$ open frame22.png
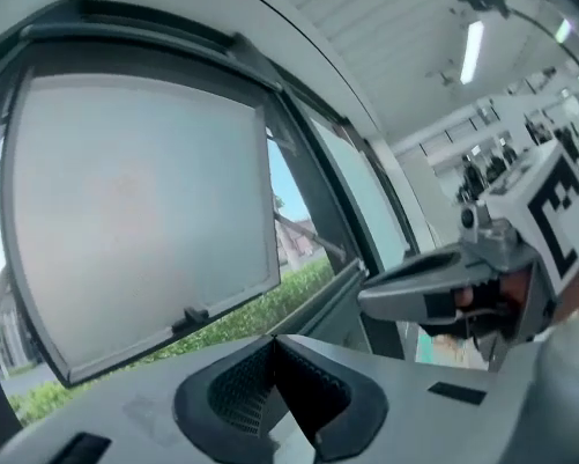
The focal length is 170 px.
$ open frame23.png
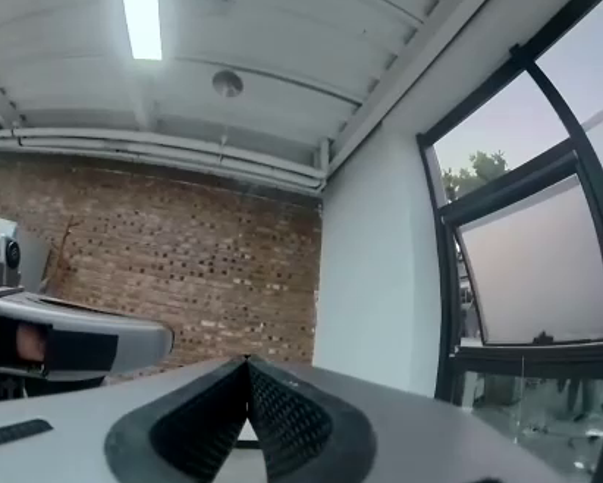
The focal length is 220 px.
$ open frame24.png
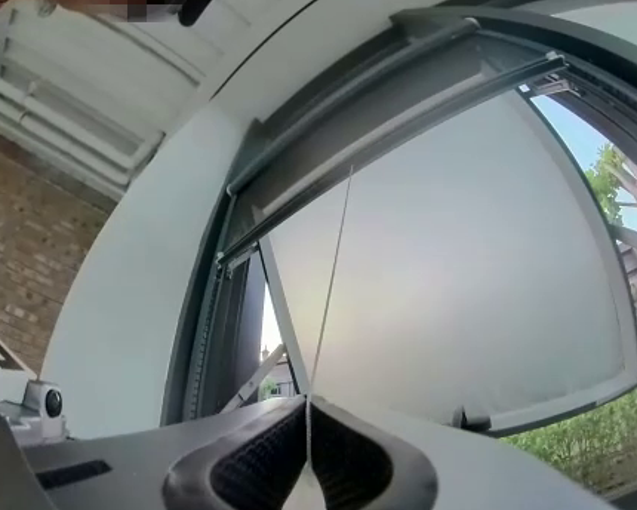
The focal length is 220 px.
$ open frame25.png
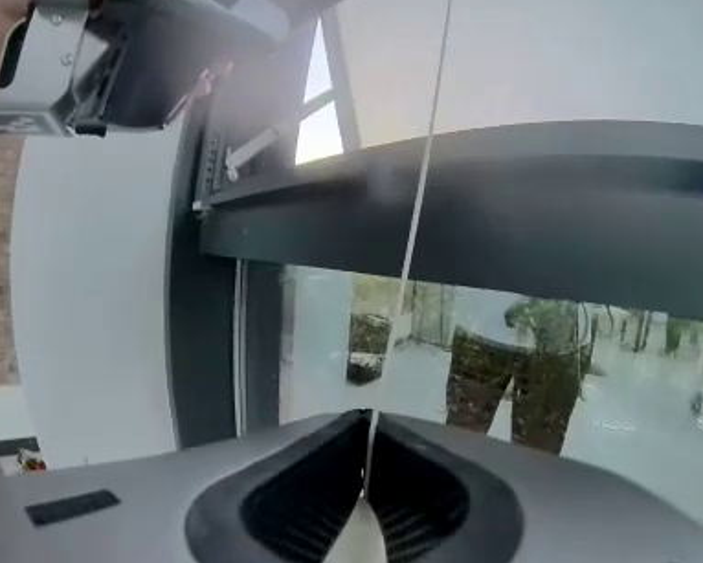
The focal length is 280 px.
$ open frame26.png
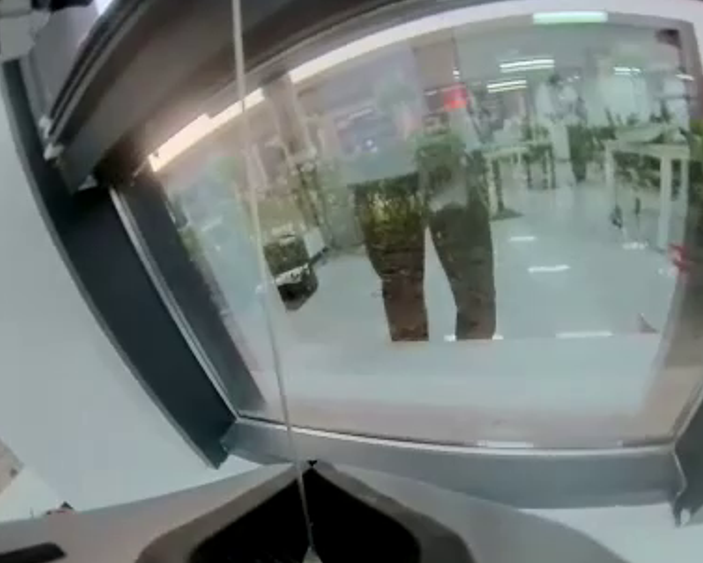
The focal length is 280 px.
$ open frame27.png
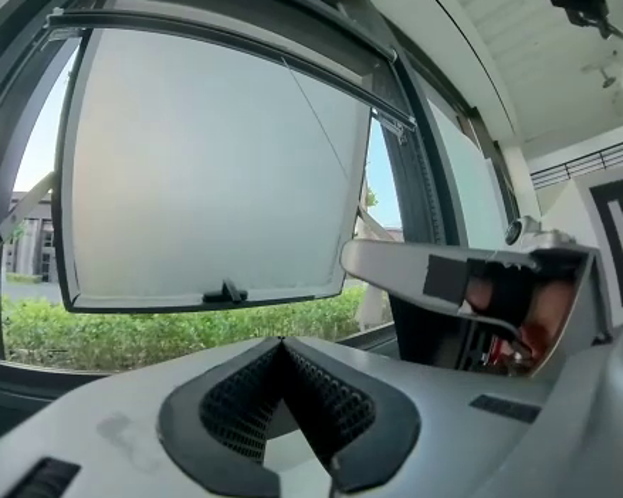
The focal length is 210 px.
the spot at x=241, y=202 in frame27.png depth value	510 millimetres
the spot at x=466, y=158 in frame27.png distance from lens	1134 millimetres
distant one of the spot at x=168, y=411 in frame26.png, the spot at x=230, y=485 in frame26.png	The spot at x=168, y=411 in frame26.png
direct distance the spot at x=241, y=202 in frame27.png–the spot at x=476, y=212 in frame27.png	1182 millimetres
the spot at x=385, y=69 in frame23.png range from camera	1382 millimetres
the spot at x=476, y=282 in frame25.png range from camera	161 millimetres
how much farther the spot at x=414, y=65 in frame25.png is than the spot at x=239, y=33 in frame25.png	340 millimetres
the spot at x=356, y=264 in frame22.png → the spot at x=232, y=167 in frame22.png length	514 millimetres
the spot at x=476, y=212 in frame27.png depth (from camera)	1024 millimetres
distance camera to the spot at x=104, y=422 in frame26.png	353 millimetres
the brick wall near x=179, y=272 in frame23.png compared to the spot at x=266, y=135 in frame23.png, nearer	The brick wall near x=179, y=272 in frame23.png
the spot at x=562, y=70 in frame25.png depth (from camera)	309 millimetres
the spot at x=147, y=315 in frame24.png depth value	399 millimetres
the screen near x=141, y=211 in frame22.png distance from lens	352 millimetres
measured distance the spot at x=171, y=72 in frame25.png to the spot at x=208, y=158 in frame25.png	303 millimetres
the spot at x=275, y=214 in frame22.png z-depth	691 millimetres
